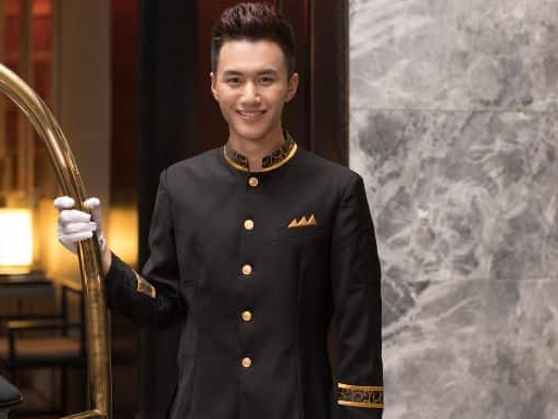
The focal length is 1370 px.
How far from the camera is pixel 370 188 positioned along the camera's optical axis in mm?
3805

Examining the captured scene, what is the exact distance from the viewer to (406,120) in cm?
384

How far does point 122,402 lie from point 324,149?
291 cm

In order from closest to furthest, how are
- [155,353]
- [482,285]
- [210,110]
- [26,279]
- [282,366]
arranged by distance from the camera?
[282,366] < [482,285] < [210,110] < [155,353] < [26,279]

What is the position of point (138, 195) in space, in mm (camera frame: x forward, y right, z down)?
(6156, -631, -64)

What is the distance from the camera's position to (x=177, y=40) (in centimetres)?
618

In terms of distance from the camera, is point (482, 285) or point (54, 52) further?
point (54, 52)

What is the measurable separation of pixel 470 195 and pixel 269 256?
4.99 ft

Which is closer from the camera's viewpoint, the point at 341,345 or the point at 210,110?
the point at 341,345

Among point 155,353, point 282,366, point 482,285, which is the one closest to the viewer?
point 282,366

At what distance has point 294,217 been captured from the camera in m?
2.51

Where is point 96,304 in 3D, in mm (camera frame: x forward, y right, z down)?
(2358, -316, 164)

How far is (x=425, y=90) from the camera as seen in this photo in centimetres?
386

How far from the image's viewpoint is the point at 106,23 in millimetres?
6942

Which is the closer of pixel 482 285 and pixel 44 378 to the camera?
pixel 482 285

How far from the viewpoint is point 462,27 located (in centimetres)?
390

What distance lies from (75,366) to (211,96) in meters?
2.35

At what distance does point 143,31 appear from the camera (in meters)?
6.17

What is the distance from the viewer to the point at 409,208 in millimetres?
3850

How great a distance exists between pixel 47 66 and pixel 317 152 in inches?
184

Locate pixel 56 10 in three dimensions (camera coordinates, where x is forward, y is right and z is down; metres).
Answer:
(8.17, -1.33, -1.18)

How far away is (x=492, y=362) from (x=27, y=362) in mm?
3425

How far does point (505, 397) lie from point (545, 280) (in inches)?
14.2
